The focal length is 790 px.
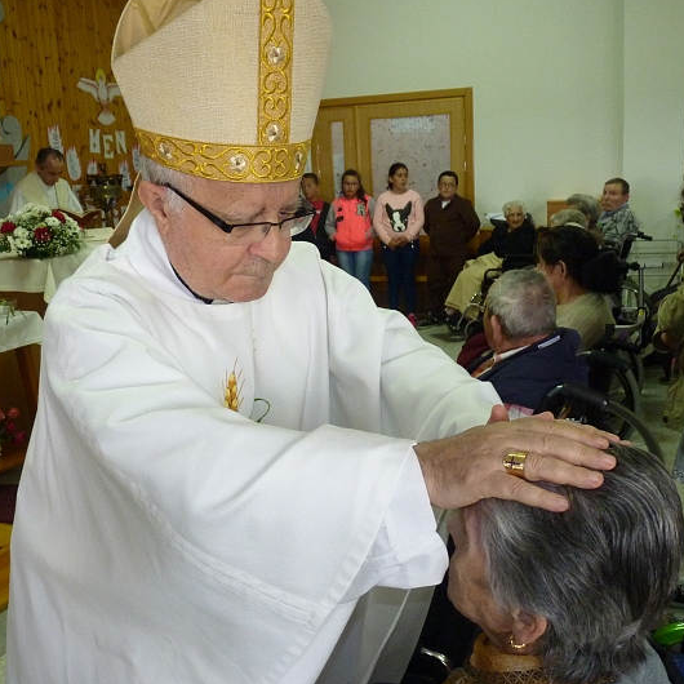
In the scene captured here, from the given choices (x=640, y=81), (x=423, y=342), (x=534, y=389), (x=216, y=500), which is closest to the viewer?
(x=216, y=500)

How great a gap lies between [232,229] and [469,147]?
789 centimetres

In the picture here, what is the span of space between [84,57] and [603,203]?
568 centimetres

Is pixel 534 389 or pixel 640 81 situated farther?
pixel 640 81

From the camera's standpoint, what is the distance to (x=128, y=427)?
1.01 meters

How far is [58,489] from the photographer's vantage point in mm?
1278

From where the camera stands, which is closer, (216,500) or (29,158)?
(216,500)

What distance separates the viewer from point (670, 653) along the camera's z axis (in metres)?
1.31

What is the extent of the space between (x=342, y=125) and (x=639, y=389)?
596 cm

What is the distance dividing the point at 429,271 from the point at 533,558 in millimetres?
7262

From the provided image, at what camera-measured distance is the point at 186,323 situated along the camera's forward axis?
141cm

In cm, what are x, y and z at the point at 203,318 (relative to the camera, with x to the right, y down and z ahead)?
(-25, -4, 144)

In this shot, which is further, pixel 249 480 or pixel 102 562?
pixel 102 562

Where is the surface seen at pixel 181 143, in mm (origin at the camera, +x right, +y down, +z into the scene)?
(-260, -321, 1278)

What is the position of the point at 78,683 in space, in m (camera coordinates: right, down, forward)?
(-0.42, 0.54, 1.26)

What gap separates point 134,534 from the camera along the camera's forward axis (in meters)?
1.14

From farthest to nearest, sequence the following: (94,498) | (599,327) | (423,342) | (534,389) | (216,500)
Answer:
(599,327), (534,389), (423,342), (94,498), (216,500)

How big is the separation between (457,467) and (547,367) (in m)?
1.71

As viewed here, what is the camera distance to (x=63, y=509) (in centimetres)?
128

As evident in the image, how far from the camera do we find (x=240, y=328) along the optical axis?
1513 millimetres

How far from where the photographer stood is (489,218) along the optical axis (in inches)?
333

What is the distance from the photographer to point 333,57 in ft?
29.1

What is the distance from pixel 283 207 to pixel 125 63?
0.35 meters
